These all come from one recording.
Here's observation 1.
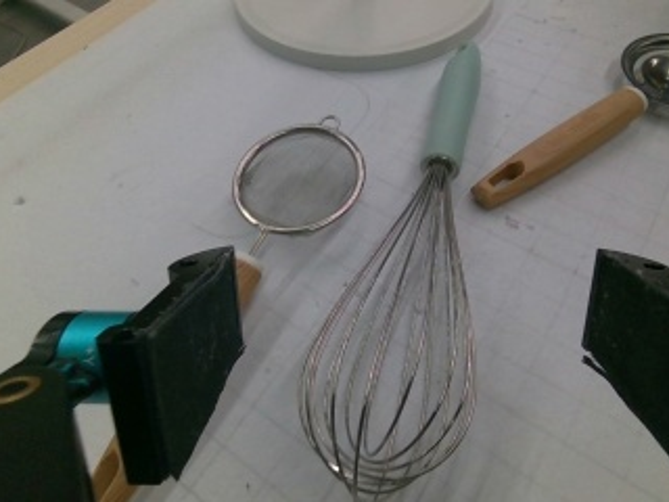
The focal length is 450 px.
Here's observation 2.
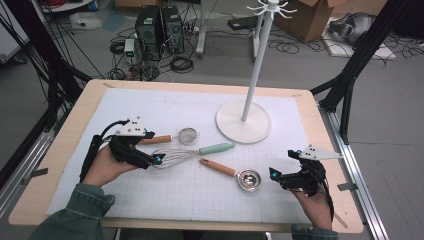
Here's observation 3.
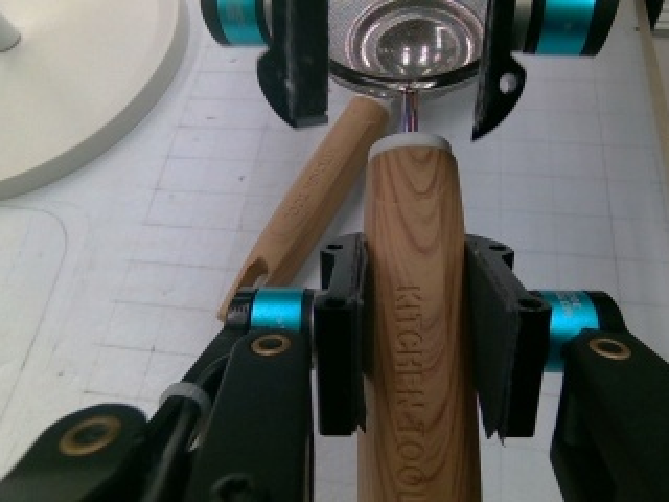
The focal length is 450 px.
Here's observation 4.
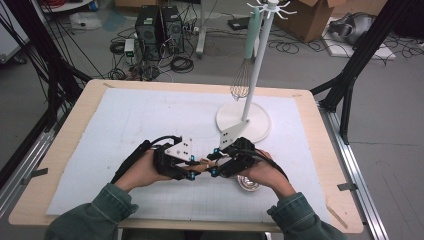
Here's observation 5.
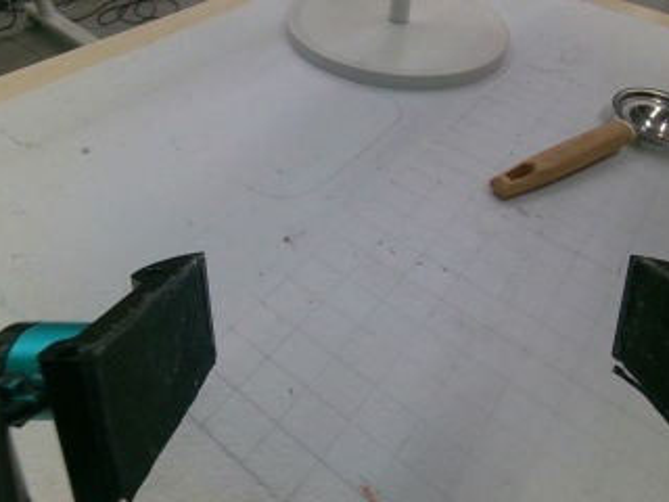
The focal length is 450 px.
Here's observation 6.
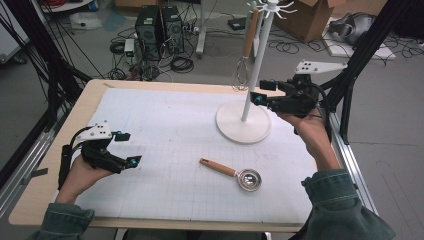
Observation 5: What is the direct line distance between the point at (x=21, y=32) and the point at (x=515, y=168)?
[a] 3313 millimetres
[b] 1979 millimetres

[b] 1979 millimetres

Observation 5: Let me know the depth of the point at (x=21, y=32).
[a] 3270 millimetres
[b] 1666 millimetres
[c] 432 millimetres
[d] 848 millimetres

[b] 1666 millimetres

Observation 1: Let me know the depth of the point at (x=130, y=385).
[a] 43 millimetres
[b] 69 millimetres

[b] 69 millimetres

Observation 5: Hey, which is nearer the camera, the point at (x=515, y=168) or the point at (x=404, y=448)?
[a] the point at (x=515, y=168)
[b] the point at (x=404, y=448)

[b] the point at (x=404, y=448)

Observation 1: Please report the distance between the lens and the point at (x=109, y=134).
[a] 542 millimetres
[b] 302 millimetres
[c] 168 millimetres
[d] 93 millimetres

[b] 302 millimetres

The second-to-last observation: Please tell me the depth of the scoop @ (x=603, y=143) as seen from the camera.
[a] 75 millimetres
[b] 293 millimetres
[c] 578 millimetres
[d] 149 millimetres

[b] 293 millimetres

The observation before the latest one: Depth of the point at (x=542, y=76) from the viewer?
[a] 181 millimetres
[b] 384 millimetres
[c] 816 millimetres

[b] 384 millimetres

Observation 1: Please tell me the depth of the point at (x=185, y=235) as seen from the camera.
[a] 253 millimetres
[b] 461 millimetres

[a] 253 millimetres

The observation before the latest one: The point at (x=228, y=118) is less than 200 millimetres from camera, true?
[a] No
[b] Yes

[a] No

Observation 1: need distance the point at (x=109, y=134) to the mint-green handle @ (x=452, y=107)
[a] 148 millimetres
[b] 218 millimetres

[b] 218 millimetres

